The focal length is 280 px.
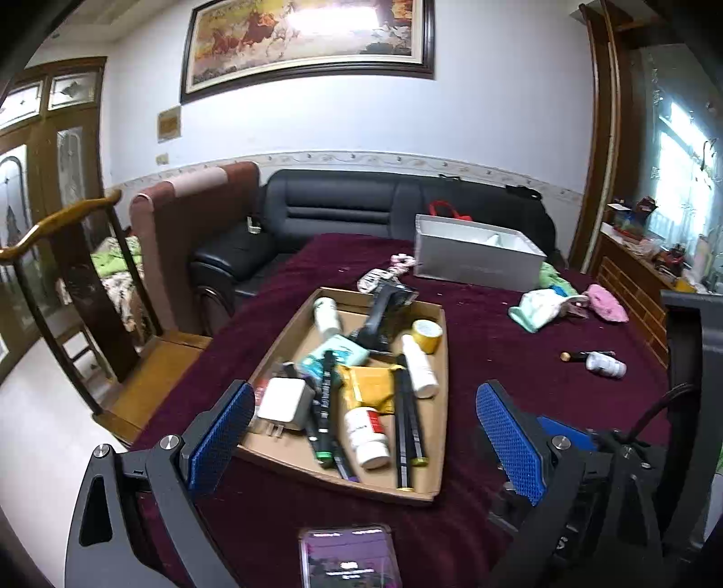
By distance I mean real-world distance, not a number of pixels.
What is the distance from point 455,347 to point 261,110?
1911 millimetres

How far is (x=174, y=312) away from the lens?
3.774ft

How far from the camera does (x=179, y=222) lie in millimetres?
1051

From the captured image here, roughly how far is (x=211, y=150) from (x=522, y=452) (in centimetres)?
228.4

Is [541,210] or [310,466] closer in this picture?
[310,466]

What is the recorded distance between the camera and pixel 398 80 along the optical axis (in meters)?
1.27

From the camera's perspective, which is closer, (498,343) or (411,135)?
(498,343)

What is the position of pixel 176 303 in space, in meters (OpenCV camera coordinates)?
(-0.925, -0.013, 1.154)

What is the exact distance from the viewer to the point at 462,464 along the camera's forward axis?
0.24 meters

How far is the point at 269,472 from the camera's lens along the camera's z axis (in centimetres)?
21.9

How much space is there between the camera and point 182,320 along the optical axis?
121.9 centimetres

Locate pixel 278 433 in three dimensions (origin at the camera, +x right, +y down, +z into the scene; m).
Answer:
(-0.087, 0.132, 0.258)

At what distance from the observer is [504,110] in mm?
1248

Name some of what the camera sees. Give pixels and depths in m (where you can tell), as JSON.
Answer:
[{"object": "wooden chair", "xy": [90, 289]}, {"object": "phone", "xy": [350, 558]}, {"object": "white pill bottle", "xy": [605, 364]}, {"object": "cluttered side counter", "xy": [646, 253]}, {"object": "grey box", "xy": [474, 260], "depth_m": 0.528}, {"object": "white charger", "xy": [284, 402], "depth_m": 0.254}]

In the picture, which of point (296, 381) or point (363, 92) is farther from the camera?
point (363, 92)

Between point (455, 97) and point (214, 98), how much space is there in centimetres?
166.3

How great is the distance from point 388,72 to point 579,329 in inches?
66.89

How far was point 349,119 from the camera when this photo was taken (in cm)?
144.4
